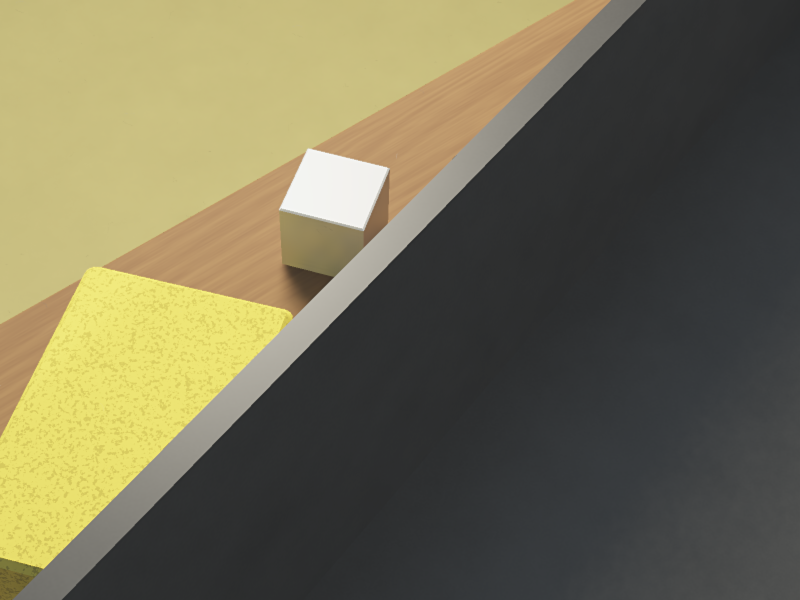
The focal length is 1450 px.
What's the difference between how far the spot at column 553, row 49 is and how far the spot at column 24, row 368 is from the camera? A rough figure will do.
97 millimeters
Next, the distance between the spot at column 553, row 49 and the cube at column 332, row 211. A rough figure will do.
140 millimeters
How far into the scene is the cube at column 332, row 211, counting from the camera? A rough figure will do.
469 millimeters
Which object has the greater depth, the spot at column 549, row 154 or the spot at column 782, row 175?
the spot at column 782, row 175
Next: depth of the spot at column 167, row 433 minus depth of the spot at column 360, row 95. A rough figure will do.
-994 millimeters
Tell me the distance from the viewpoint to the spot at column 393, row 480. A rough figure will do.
427 millimeters
